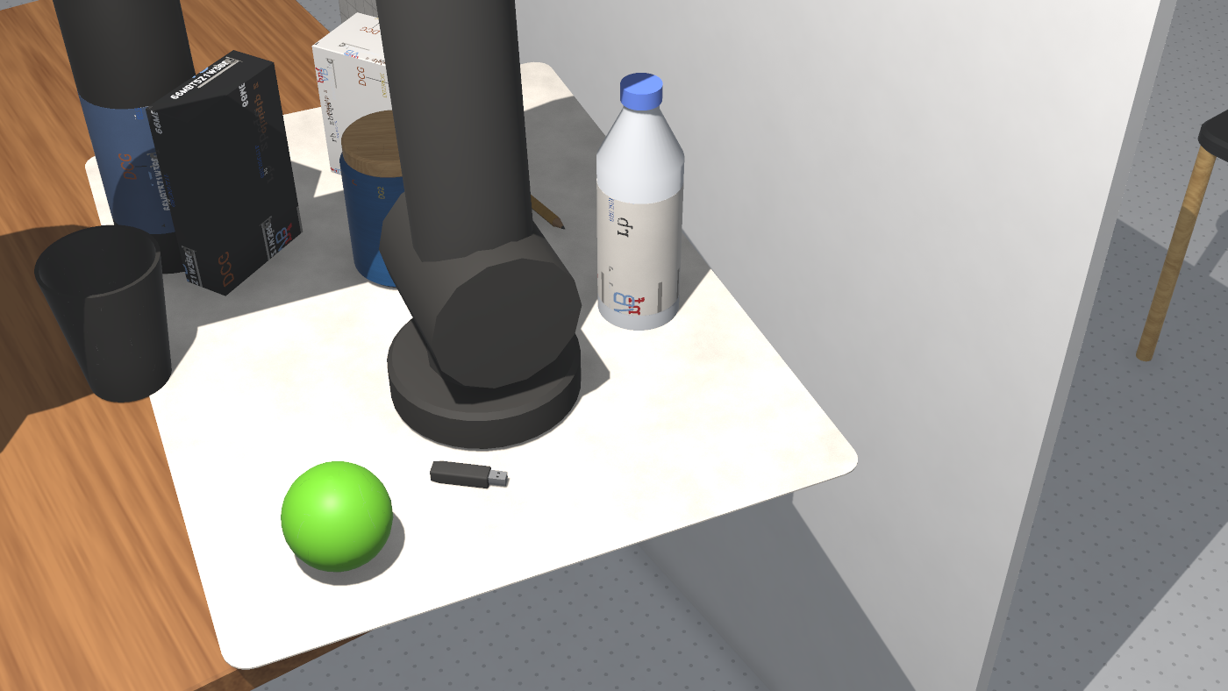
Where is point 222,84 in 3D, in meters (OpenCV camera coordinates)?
(-0.295, -0.196, 1.095)

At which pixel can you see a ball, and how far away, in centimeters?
(337, 516), 89.8 centimeters

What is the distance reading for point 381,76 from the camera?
47.17 inches

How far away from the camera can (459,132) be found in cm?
88.8

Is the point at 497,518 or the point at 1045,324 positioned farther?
the point at 1045,324

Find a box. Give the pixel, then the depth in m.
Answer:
(226, 170), 1.112 m

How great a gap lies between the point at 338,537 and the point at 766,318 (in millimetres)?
842

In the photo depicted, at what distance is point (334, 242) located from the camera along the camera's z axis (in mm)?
1216

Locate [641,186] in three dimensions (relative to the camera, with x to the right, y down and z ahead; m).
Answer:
(0.020, -0.114, 1.041)

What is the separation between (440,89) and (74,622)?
1.332ft

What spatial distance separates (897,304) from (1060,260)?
9.30 inches

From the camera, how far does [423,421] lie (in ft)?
3.359

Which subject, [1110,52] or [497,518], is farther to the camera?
[1110,52]

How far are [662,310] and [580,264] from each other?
104 millimetres

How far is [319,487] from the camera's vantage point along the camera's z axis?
905 mm

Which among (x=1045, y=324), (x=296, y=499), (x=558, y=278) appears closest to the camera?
(x=296, y=499)

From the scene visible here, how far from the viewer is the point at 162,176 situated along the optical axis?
110.8 centimetres

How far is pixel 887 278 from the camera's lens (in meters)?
1.434

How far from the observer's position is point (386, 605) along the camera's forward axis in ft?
3.027
